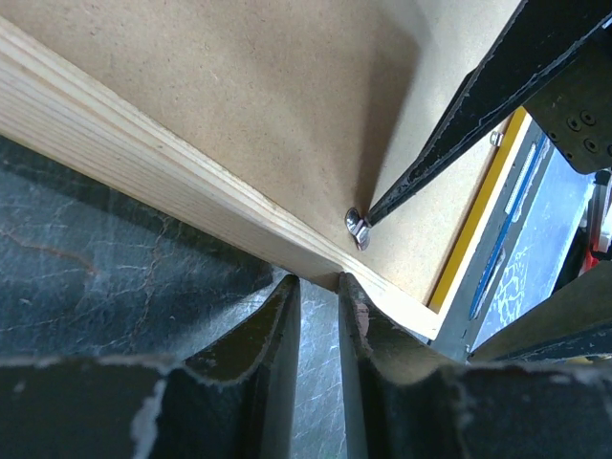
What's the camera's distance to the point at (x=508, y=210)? ~36 centimetres
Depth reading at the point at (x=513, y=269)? ~43 centimetres
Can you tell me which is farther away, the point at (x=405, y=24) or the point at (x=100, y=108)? the point at (x=405, y=24)
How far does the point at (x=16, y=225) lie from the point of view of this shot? ~9 centimetres
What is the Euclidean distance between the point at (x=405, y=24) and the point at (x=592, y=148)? ~8 centimetres
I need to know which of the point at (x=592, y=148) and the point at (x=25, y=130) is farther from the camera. the point at (x=592, y=148)
